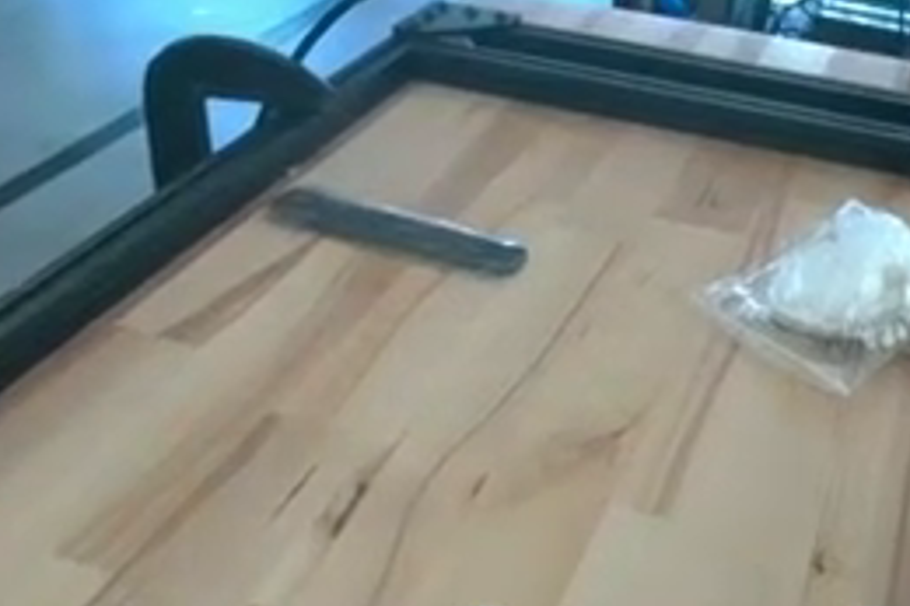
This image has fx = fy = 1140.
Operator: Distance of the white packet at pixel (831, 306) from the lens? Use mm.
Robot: 465
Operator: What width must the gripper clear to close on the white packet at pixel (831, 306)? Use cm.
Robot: 8.1
